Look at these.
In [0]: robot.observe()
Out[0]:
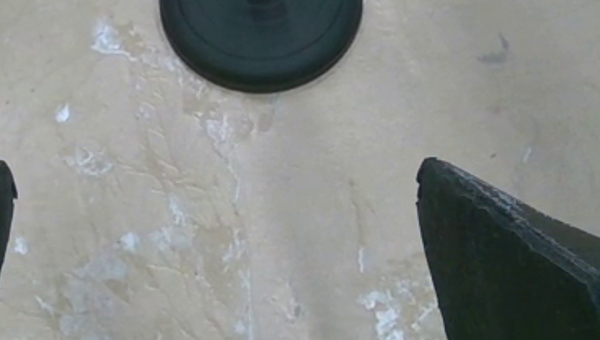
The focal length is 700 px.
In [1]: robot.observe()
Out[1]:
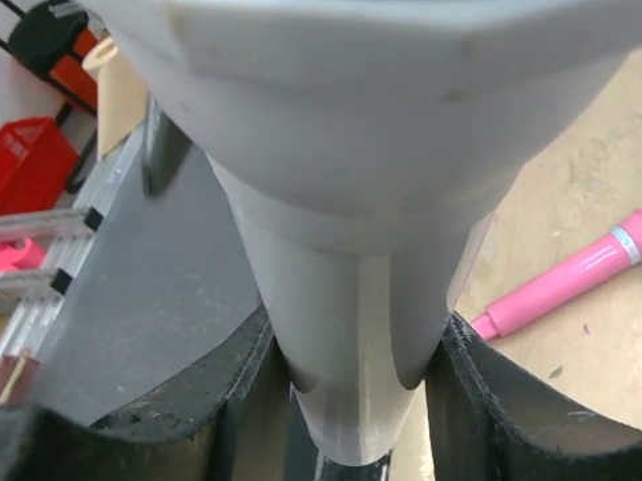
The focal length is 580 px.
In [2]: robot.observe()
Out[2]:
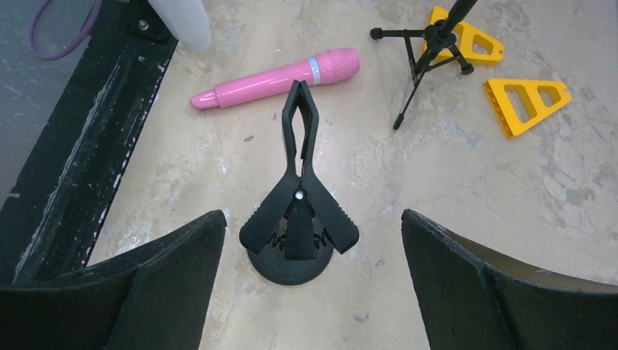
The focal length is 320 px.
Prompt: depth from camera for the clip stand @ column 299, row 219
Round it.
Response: The camera is 14 cm from the clip stand @ column 299, row 219.

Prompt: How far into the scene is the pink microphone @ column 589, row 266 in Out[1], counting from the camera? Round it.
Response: Its depth is about 49 cm.

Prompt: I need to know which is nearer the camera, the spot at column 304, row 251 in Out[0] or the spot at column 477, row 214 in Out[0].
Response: The spot at column 477, row 214 in Out[0], by the look of it.

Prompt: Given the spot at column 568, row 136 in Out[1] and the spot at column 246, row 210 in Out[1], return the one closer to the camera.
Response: The spot at column 246, row 210 in Out[1] is closer to the camera.

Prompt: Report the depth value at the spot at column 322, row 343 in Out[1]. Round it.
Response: Depth: 9 cm.

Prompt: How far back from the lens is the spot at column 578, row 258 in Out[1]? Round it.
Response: Depth: 50 cm.

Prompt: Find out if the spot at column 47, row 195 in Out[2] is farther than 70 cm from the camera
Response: Nope.

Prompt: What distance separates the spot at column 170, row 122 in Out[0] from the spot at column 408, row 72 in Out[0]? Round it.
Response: Roughly 13 cm.

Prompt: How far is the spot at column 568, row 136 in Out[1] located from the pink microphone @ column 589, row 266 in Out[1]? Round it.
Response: Roughly 20 cm.

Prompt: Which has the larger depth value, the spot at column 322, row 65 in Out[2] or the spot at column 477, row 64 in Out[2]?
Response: The spot at column 477, row 64 in Out[2], by depth.

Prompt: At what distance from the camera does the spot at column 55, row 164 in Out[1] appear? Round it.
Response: Depth: 260 cm.

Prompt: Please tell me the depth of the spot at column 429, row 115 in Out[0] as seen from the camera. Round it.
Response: Depth: 37 cm.

